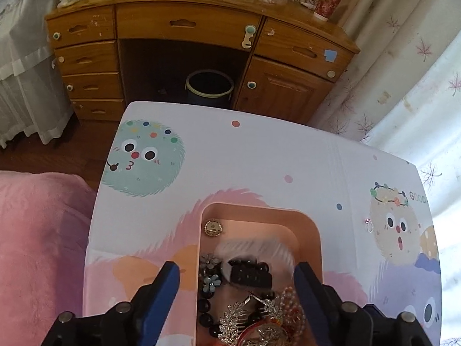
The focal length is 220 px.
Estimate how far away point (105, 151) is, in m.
0.92
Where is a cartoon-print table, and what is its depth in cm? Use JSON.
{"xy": [278, 160], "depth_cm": 30.5}
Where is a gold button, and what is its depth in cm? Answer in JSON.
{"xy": [212, 227], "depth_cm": 23.9}
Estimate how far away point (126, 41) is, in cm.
55.7
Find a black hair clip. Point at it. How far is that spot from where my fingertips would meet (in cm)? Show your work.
Where the fingertips would meet: at (237, 261), depth ≈ 13.1 cm
Black hair clip: at (249, 276), depth ≈ 21.0 cm
Forward = object depth − fingertip depth = 21.0 − 13.1 = 7.9 cm
Right of the fingertips ≈ 1.1 cm
Down from the fingertips ≈ 3.7 cm
Total distance = √(forward² + right² + down²) = √(7.9² + 1.1² + 3.7²) = 8.8 cm
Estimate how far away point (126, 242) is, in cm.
21.5
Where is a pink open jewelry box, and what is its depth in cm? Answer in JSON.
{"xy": [309, 237], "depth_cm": 23.5}
